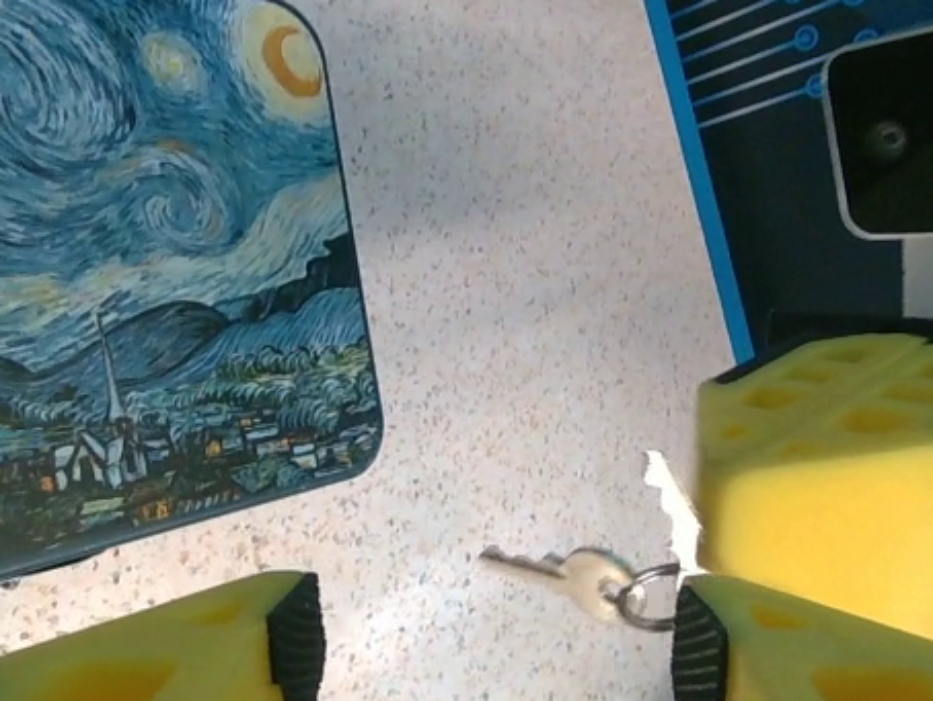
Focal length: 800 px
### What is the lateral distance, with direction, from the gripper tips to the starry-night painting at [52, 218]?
88 millimetres left, more or less.

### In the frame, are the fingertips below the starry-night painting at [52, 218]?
Yes.

